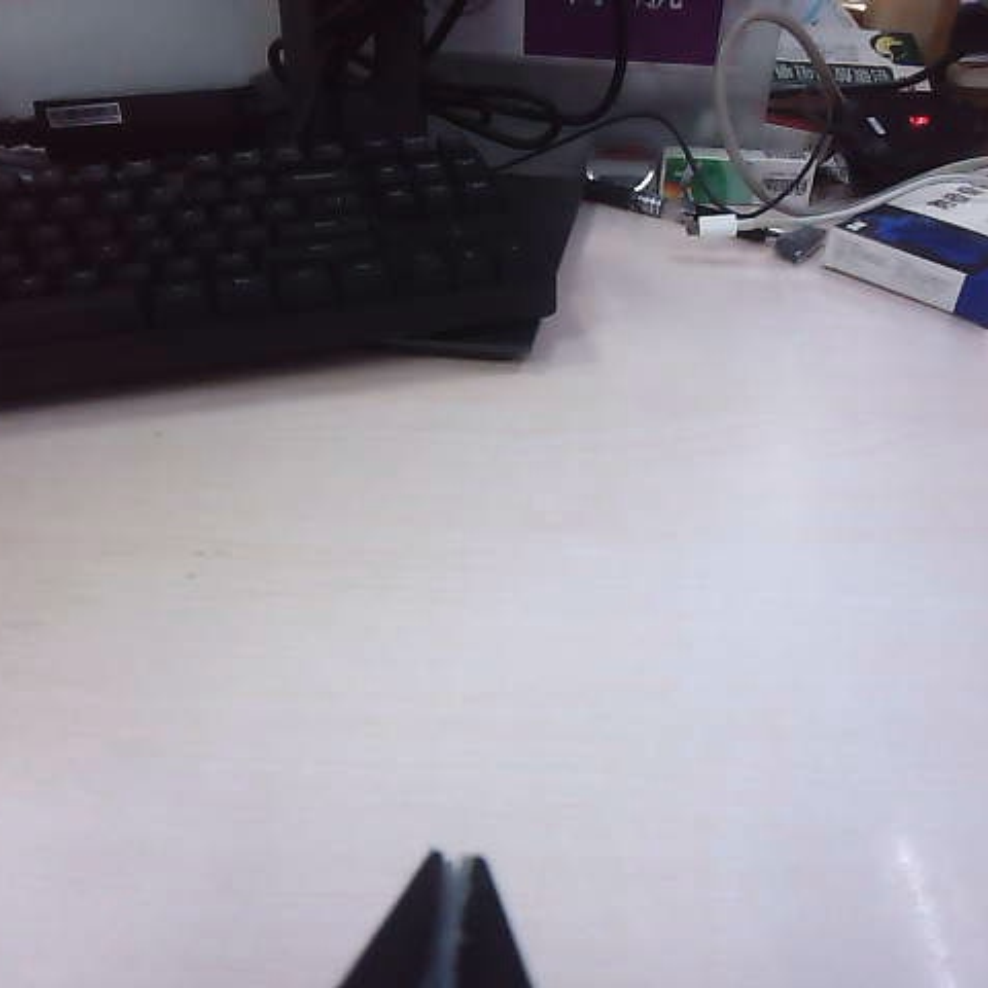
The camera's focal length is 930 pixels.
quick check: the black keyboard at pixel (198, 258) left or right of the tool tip Left.
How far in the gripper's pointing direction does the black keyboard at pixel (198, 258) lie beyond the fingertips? 32.0 cm.
